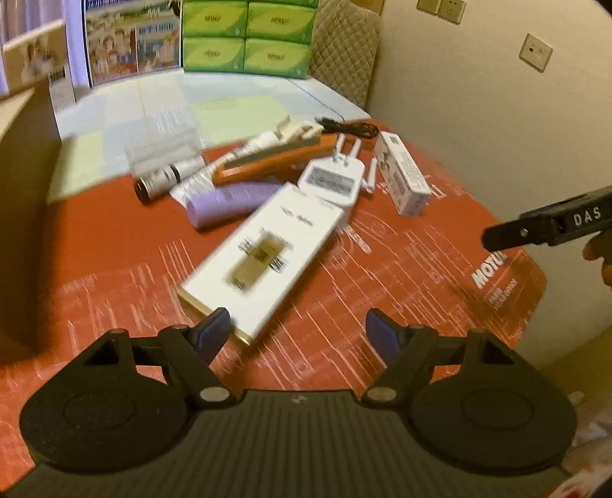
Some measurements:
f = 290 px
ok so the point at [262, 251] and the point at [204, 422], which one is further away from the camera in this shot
point at [262, 251]
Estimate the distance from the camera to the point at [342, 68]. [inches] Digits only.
31.3
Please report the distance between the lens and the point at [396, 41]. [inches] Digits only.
30.5
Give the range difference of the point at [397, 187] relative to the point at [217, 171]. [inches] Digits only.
1.7
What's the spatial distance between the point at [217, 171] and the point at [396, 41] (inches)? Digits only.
35.8
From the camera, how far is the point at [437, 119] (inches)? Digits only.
31.6
